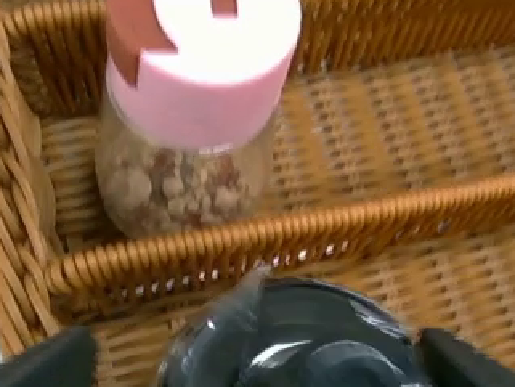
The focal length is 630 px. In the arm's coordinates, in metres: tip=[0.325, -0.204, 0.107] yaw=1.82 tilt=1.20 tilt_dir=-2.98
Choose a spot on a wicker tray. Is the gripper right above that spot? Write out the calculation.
Wicker tray: at (478, 201)
Where the gripper would land: (252, 343)
Gap right in the picture ~ 0.088 m
Gap up in the picture ~ 0.062 m
Picture right, in the arm's axes = (cos(yaw), sin(yaw)) = (cos(1.82), sin(1.82)) = (-0.247, 0.969)
Picture up, in the arm's axes = (-sin(yaw), cos(yaw)) = (-0.969, -0.247)
Move = gap right * picture right + gap up * picture up = 0.088 * (-0.247, 0.969) + 0.062 * (-0.969, -0.247) = (-0.082, 0.070) m
Goal = tip + move = (0.325, -0.204) + (-0.082, 0.070) = (0.243, -0.134) m
Distance to move = sqrt((-0.082)**2 + 0.070**2) = 0.108 m
Lined up (within 0.02 m)? 0.108 >= 0.02, so no
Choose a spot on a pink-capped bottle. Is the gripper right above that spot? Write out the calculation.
Pink-capped bottle: at (204, 8)
Where the gripper would land: (252, 343)
Gap right in the picture ~ -0.017 m
Gap up in the picture ~ 0.076 m
Picture right, in the arm's axes = (cos(yaw), sin(yaw)) = (cos(1.82), sin(1.82)) = (-0.247, 0.969)
Picture up, in the arm's axes = (-sin(yaw), cos(yaw)) = (-0.969, -0.247)
Move = gap right * picture right + gap up * picture up = -0.017 * (-0.247, 0.969) + 0.076 * (-0.969, -0.247) = (-0.069, -0.035) m
Goal = tip + move = (0.325, -0.204) + (-0.069, -0.035) = (0.256, -0.239) m
Distance to move = sqrt((-0.069)**2 + (-0.035)**2) = 0.077 m
Lined up (within 0.02 m)? 0.077 >= 0.02, so no
